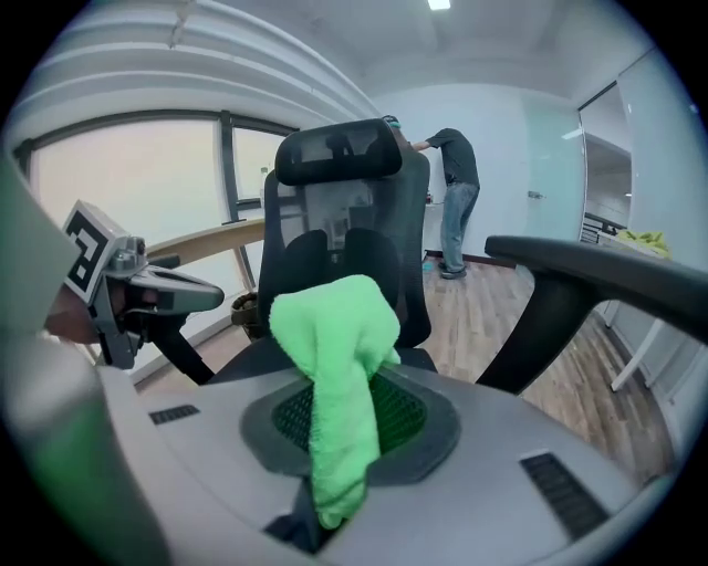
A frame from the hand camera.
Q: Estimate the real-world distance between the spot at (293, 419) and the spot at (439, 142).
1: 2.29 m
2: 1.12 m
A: 1: 2.29 m
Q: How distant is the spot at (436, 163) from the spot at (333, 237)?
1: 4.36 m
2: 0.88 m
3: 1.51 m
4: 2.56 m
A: 4: 2.56 m
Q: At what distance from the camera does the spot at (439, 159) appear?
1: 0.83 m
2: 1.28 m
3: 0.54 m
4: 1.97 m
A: 4: 1.97 m
